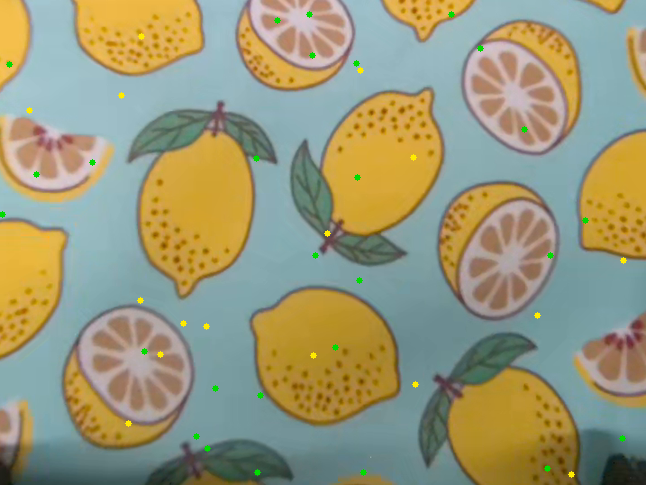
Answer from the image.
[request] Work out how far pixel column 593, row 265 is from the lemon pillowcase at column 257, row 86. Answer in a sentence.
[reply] The distance of pixel column 593, row 265 from the lemon pillowcase at column 257, row 86 is about 6.6 cm.
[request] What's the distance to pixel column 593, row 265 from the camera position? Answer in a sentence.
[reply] Along the camera's viewing axis, pixel column 593, row 265 is 11.0 cm out.
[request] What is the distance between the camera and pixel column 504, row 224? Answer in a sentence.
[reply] The camera sees pixel column 504, row 224 at a depth of 11.0 cm.
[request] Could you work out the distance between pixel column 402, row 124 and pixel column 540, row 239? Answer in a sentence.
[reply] The direct distance between pixel column 402, row 124 and pixel column 540, row 239 works out to 3.0 cm.
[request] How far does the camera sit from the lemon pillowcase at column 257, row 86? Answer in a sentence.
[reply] The z-distance from the camera to the lemon pillowcase at column 257, row 86 is 10.8 cm.
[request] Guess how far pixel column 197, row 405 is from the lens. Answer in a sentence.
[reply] The picture puts pixel column 197, row 405 at a depth of 10.3 cm.
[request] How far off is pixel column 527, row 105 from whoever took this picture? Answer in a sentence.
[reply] Pixel column 527, row 105 sits 11.1 cm from the camera.
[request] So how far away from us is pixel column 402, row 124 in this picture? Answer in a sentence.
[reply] Seen from the camera, pixel column 402, row 124 lies at a depth of 11.1 cm.
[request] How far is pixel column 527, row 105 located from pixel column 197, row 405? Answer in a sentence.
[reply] The direct distance between pixel column 527, row 105 and pixel column 197, row 405 works out to 7.6 cm.
